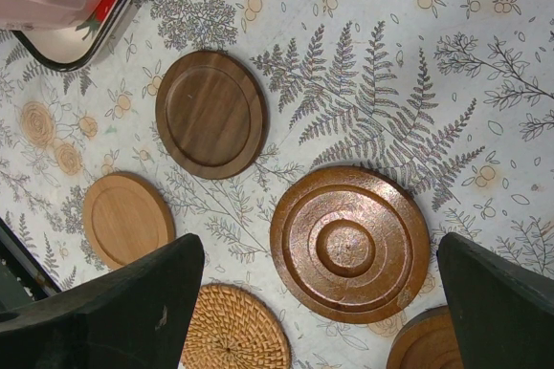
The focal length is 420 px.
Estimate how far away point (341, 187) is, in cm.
26.9
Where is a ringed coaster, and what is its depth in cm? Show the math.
Location: (347, 224)
Opposite edges: (270, 233), (429, 256)
Apparent span = √((429 − 270)² + (256 − 233)²) = 161 px
Real span ≈ 10.9 cm
Depth = focal length × real span ÷ apparent span = 420 × 10.9 ÷ 161 = 28.4 cm
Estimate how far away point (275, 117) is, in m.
0.283
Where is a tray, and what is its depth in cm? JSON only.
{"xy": [63, 49], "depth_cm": 30.9}
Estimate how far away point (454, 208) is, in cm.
25.8
